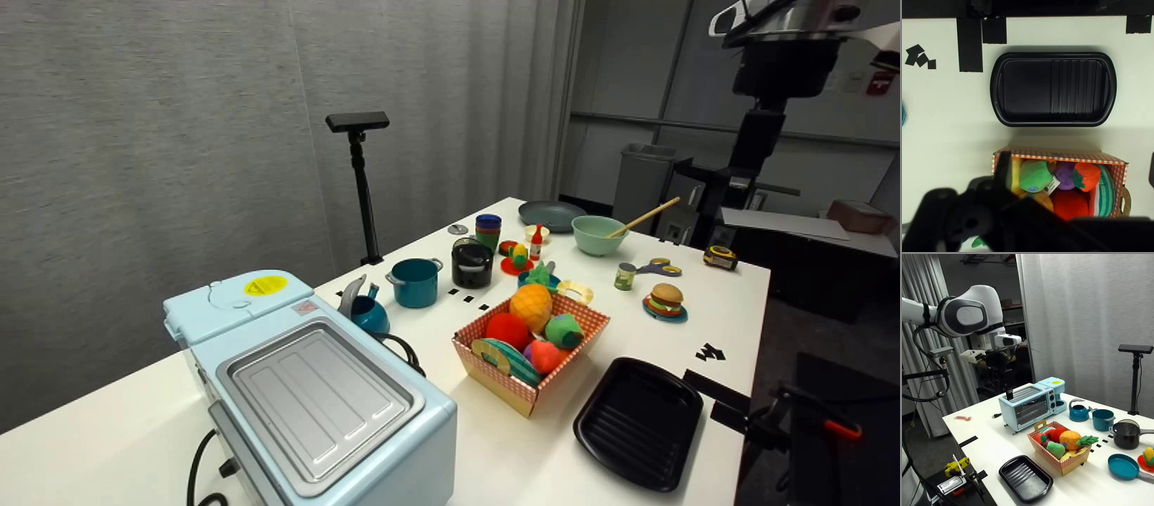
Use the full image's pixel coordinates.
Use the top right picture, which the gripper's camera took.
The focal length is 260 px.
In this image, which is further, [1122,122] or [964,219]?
[1122,122]

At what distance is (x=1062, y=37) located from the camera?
1.694 ft

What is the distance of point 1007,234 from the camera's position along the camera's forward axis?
96 millimetres

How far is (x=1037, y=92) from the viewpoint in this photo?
54.5 cm

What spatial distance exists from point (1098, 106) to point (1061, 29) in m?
0.177

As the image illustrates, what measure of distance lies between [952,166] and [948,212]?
54.0cm

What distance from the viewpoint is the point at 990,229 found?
0.116 metres

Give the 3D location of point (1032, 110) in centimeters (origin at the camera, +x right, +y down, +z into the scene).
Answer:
(1.0, -3.4, 55.7)

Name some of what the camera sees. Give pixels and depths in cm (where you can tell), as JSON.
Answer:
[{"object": "pineapple", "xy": [1044, 199]}, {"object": "black tray", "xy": [1027, 88], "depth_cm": 54.3}, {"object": "strawberry", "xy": [1088, 176], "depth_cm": 47.3}, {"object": "banana", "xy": [1016, 175]}, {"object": "red fruit", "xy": [1069, 204], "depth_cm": 52.0}]

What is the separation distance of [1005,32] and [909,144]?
335 mm

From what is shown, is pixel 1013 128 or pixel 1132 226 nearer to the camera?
pixel 1132 226

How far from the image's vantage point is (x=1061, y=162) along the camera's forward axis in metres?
0.540

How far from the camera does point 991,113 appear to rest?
574mm

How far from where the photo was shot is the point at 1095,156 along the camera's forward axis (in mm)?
522

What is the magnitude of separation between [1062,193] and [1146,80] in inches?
11.61

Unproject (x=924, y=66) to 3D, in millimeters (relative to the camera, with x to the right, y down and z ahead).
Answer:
(-219, -127, 549)

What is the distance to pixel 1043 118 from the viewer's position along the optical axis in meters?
0.557

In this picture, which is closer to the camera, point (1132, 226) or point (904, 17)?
point (1132, 226)
